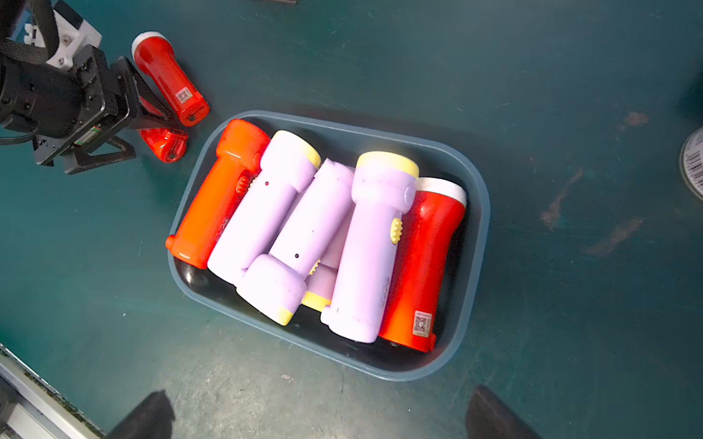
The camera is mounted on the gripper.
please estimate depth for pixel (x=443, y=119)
Measured from the camera, pixel (x=443, y=119) is 34.5 centimeters away.
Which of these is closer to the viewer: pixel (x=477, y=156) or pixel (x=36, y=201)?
Comparing pixel (x=477, y=156) with pixel (x=36, y=201), the nearer to the camera is pixel (x=477, y=156).
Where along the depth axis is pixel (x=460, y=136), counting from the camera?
The camera is separated from pixel (x=460, y=136) by 33.8 centimeters.
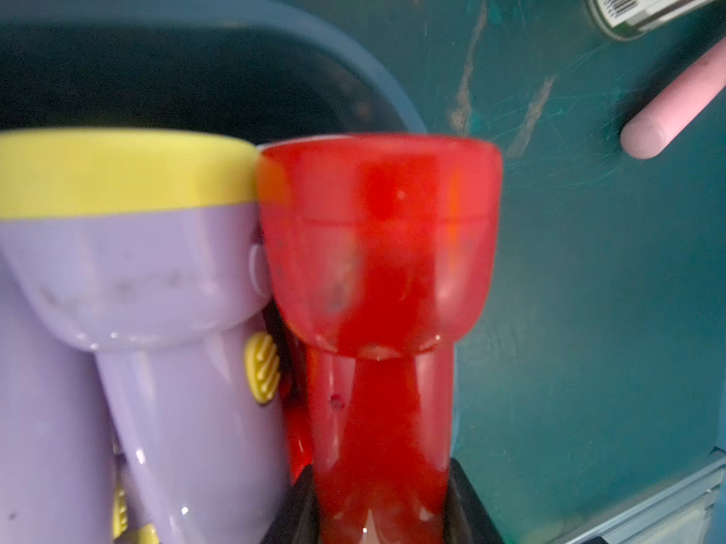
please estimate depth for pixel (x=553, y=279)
Measured from the camera, pixel (x=553, y=279) is 20.1 centimeters away.
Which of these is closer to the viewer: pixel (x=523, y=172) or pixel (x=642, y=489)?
Comparing pixel (x=523, y=172) with pixel (x=642, y=489), the nearer to the camera is pixel (x=523, y=172).
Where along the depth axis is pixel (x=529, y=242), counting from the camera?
The camera is separated from pixel (x=529, y=242) by 18.8 centimeters.
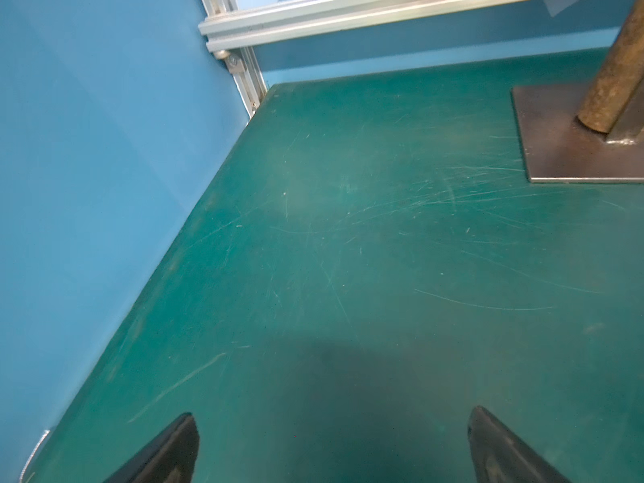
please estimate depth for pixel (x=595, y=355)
Measured from the camera, pixel (x=595, y=355) is 14.3 centimeters away.
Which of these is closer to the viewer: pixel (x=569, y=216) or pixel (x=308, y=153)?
Comparing pixel (x=569, y=216) with pixel (x=308, y=153), the nearer to the camera is pixel (x=569, y=216).
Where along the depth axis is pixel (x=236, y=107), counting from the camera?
The camera is separated from pixel (x=236, y=107) by 46.3 centimeters.
